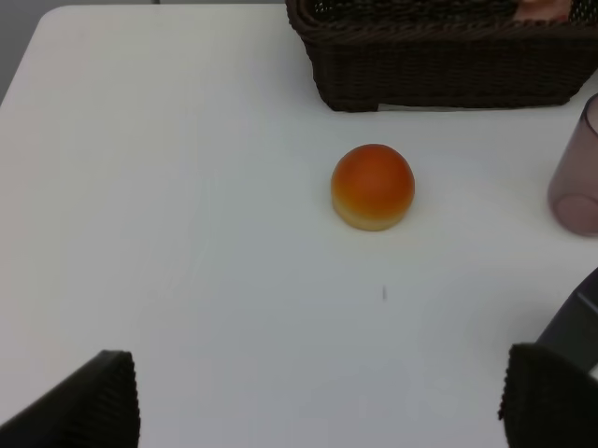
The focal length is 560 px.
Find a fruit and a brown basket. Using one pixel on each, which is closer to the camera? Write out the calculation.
Fruit: pixel (373, 187), depth ≈ 42.4 cm
Brown basket: pixel (448, 75), depth ≈ 48.3 cm
Compare the depths: 42.4 < 48.3
Answer: fruit
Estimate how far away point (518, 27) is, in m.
0.433
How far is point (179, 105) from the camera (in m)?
0.533
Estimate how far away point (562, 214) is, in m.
0.444
